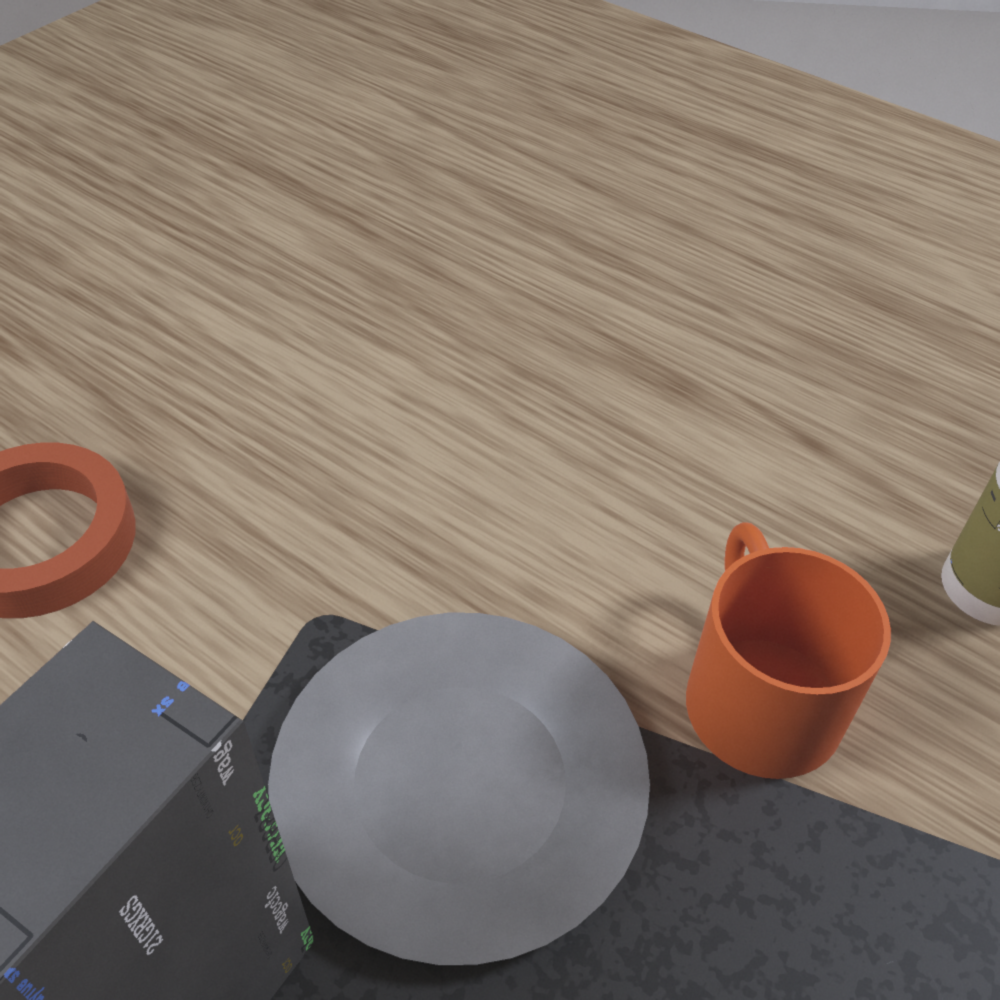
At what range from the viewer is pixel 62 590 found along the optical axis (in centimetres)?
58.0

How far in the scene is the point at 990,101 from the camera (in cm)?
254.5

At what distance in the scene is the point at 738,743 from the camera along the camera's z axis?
1.705 ft

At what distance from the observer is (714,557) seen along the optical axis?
2.037ft

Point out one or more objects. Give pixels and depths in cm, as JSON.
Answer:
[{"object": "plate", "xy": [459, 788], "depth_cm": 52.2}]

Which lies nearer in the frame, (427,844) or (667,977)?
(667,977)

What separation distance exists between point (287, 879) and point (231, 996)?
2.04 inches

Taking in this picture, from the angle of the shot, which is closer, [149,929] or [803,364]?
[149,929]

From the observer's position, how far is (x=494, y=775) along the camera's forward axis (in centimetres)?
52.7

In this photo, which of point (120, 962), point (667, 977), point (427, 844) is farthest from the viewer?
point (427, 844)

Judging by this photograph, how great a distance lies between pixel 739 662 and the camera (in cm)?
48.1

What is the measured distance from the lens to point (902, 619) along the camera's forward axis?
0.596 meters

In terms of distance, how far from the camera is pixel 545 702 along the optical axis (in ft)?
1.801

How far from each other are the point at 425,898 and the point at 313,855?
2.12 inches

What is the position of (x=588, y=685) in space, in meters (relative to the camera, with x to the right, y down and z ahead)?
(0.044, 0.093, 0.549)

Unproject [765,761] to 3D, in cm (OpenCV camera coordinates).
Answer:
(12.6, 12.4, 52.1)

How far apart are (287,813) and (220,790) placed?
17.4 centimetres

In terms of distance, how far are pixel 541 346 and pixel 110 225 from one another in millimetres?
341
